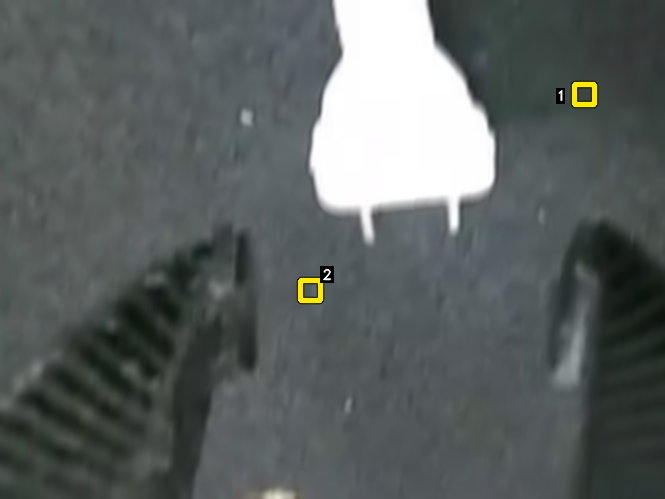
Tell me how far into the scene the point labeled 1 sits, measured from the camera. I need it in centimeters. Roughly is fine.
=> 14 centimetres.
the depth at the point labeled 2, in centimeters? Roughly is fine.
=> 16 centimetres.
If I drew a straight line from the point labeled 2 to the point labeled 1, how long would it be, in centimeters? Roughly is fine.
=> 5 centimetres.
